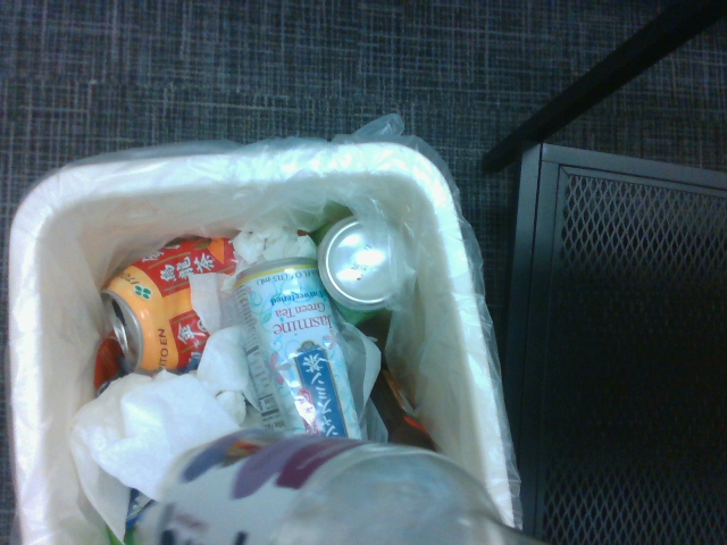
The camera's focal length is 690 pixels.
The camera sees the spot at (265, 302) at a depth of 17 inches.
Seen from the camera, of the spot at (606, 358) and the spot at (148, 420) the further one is the spot at (606, 358).
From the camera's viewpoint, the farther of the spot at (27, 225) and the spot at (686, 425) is the spot at (686, 425).
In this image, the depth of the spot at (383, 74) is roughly 31 inches.
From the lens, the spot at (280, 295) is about 17 inches away.
